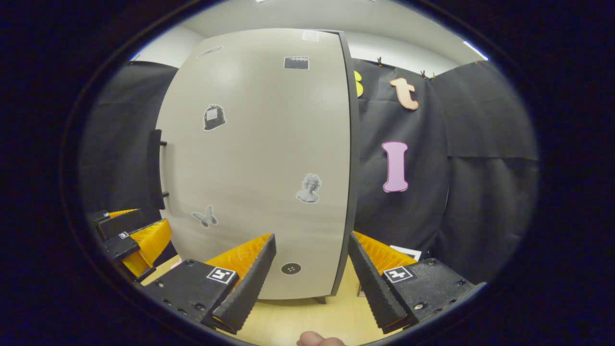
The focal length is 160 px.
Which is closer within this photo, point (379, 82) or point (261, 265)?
point (261, 265)

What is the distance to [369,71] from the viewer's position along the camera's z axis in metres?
0.678

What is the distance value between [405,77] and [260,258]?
1.176 metres

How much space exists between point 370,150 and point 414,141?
0.274 m

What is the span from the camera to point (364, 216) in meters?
0.683

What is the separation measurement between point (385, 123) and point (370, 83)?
12.32 inches

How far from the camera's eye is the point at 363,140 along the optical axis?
0.691 m

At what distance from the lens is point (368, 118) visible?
693 millimetres

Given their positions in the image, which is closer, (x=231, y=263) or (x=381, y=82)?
(x=231, y=263)

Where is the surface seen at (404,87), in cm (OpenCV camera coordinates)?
(58.8, -62.6, 65.1)

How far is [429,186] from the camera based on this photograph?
64.7cm

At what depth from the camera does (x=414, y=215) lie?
66.3 centimetres

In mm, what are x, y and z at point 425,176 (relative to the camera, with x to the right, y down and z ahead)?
(629, -5, 649)

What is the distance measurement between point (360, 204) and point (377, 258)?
2.053ft

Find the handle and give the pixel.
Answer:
(155,168)

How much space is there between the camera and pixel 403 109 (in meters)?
0.666

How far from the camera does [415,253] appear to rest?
1.414ft

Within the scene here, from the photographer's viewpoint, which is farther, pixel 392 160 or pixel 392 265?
pixel 392 160
